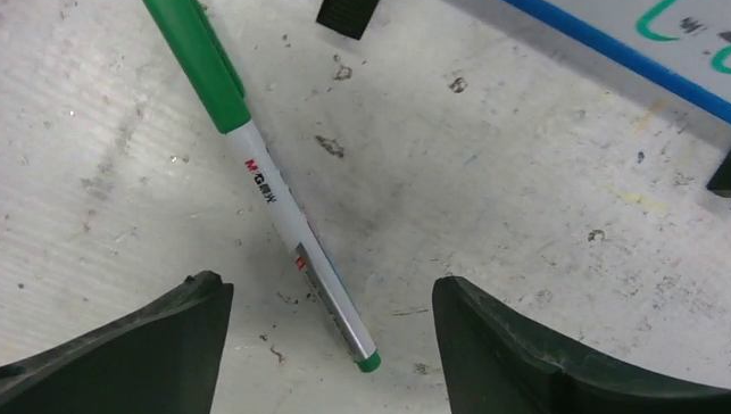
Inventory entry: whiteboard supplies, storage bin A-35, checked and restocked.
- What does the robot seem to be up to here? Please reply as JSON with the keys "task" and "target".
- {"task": "apparently lining up to grasp an object", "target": "green and white marker"}
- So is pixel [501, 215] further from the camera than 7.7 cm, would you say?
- Yes.
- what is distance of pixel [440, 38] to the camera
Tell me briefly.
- From the lens, pixel [440, 38] is about 15.4 cm away.
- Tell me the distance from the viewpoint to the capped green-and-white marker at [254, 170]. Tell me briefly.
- The capped green-and-white marker at [254, 170] has a depth from the camera of 15.7 cm.
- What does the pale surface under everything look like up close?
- It is a whitish surface covered in dark scuffs, specks and smudges, with a few faint yellow stains.
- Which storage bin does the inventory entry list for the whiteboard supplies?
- The entry lists storage bin A-35.
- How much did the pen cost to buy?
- Can't tell from the photo.
